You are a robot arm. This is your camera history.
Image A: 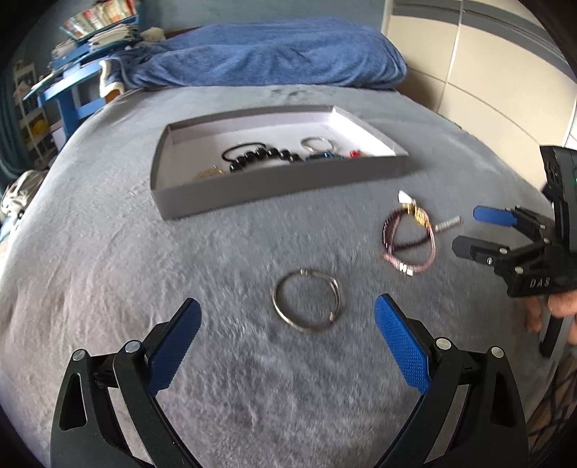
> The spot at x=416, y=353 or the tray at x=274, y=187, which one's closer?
spot at x=416, y=353
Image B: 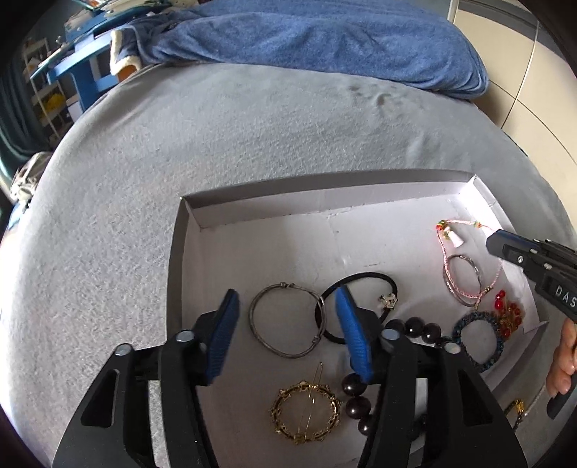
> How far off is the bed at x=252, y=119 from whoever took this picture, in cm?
26.4
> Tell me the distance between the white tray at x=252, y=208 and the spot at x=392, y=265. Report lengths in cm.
11.2
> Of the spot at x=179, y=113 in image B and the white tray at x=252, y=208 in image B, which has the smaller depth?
white tray at x=252, y=208 in image B
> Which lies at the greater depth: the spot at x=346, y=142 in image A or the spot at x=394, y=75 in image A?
spot at x=394, y=75 in image A
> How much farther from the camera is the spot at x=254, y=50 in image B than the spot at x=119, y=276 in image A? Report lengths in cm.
34.0
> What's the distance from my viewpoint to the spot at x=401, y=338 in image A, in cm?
7.7
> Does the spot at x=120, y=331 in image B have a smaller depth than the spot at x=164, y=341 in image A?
no
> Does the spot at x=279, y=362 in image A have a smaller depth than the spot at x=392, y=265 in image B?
yes
